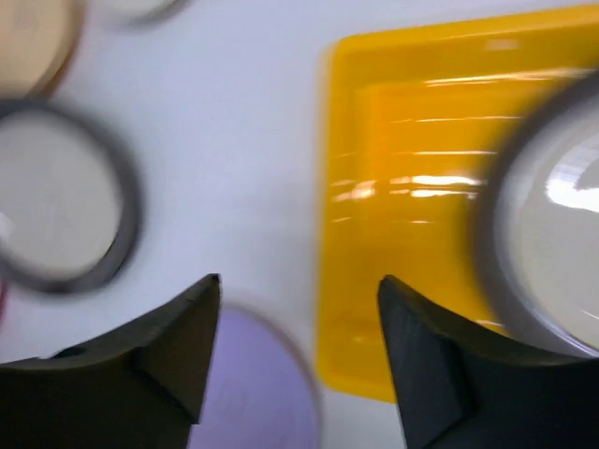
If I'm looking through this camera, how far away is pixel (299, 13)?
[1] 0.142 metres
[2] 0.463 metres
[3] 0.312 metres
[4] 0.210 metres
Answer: [3] 0.312 metres
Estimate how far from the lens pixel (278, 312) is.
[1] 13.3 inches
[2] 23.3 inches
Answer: [1] 13.3 inches
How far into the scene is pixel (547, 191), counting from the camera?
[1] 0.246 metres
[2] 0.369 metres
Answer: [1] 0.246 metres
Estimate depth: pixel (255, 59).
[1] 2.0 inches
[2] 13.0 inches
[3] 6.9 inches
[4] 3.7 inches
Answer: [2] 13.0 inches
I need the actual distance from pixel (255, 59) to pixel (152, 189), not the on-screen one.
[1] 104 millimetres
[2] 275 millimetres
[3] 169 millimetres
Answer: [3] 169 millimetres
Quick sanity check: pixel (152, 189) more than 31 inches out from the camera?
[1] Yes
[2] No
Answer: [2] No
